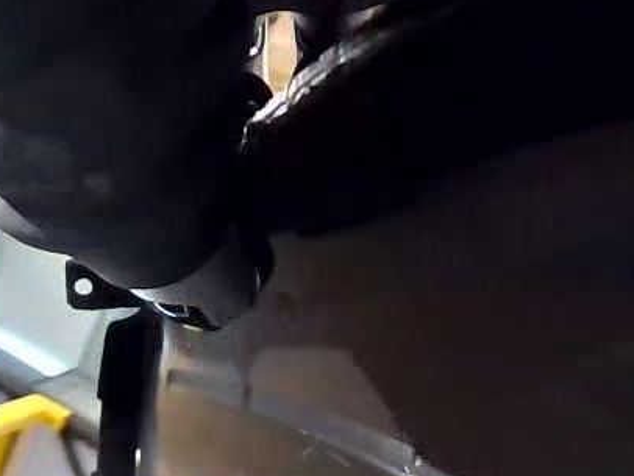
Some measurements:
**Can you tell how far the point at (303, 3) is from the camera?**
It's 8.3 centimeters away.

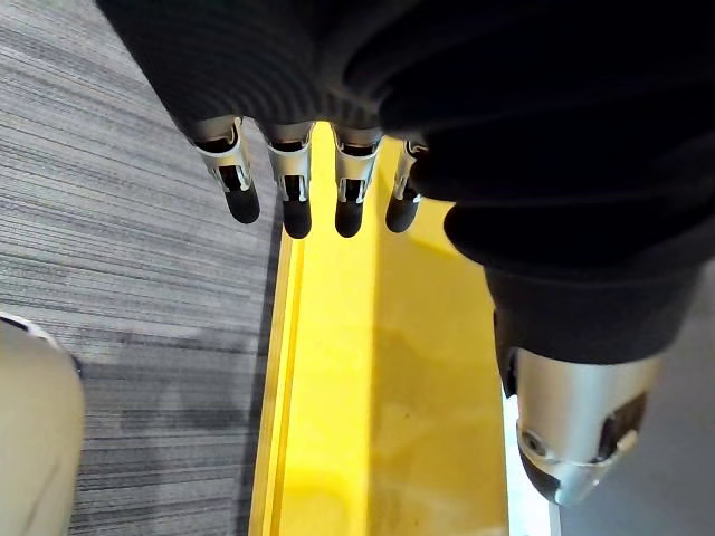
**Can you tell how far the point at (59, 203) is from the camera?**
It's 46.8 centimeters away.

